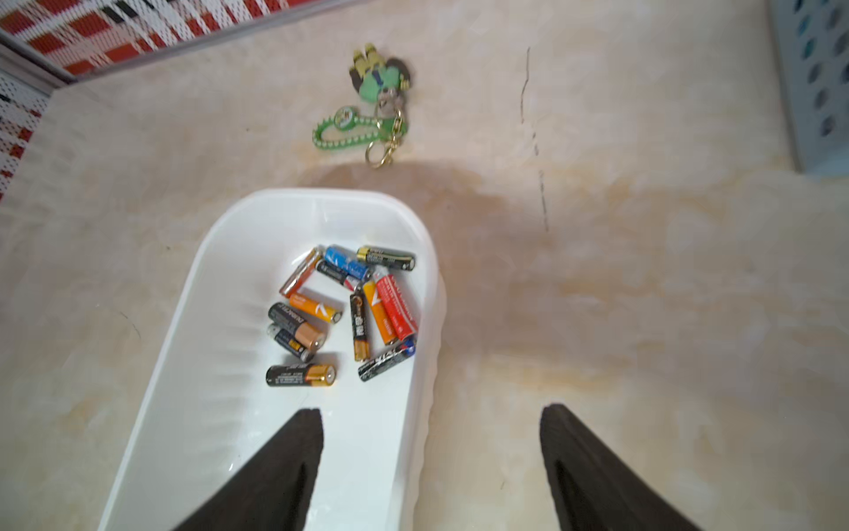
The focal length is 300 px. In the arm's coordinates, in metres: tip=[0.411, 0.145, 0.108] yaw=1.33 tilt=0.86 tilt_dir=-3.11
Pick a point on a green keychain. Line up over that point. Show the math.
Green keychain: pixel (378, 78)
Spot straight below the gripper: (474, 408)
Error right in the picture ≈ -0.068 m
Error up in the picture ≈ 0.244 m
Picture right, in the arm's axes = (cos(yaw), sin(yaw)) = (cos(1.33), sin(1.33)) = (0.238, 0.971)
Picture up, in the arm's axes = (-sin(yaw), cos(yaw)) = (-0.971, 0.238)
Move = error right × picture right + error up × picture up = -0.068 × (0.238, 0.971) + 0.244 × (-0.971, 0.238) = (-0.253, -0.008) m
Goal = tip + move = (0.411, 0.145) + (-0.253, -0.008) = (0.158, 0.137) m
Distance to move = √((-0.253)² + (-0.008)²) = 0.253 m
Lined up before moving (within 0.02 m)? 0.253 ≥ 0.02, so no
